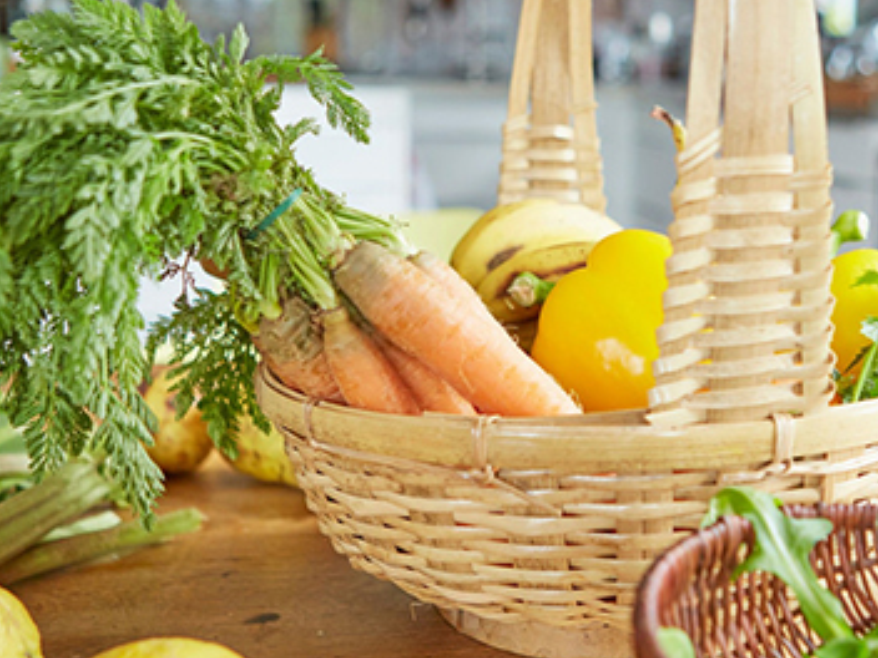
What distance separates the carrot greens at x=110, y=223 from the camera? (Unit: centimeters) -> The depth is 72.2 cm.
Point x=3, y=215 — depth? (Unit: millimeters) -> 741 mm from the camera.
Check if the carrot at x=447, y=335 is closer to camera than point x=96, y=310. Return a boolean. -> False
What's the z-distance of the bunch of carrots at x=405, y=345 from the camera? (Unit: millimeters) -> The camera is 845 mm from the bunch of carrots at x=405, y=345.
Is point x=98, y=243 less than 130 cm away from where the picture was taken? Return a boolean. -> True
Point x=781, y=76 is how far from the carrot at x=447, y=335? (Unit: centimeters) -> It comes to 21.5 cm.
